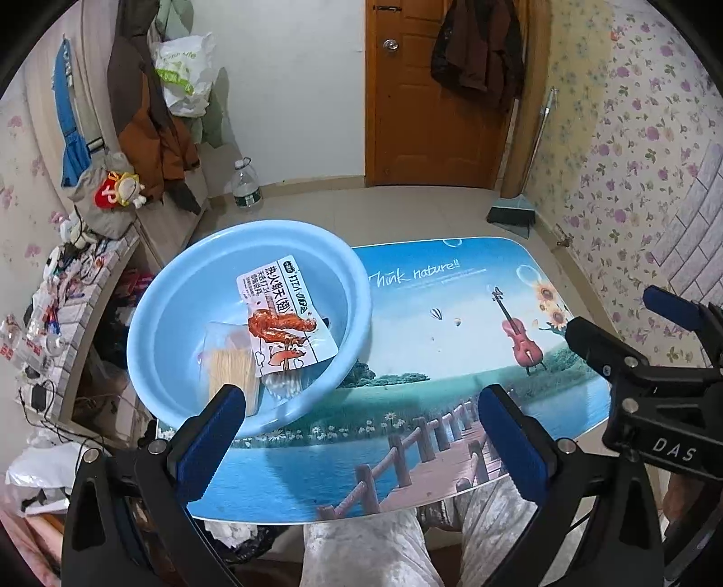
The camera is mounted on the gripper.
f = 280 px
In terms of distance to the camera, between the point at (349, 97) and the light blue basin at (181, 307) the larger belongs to the point at (349, 97).
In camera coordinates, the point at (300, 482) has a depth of 221 millimeters.
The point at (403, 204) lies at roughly 1507 millimeters from the camera.
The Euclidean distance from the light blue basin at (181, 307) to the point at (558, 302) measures 536 millimeters.
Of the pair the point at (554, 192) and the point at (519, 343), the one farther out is the point at (554, 192).
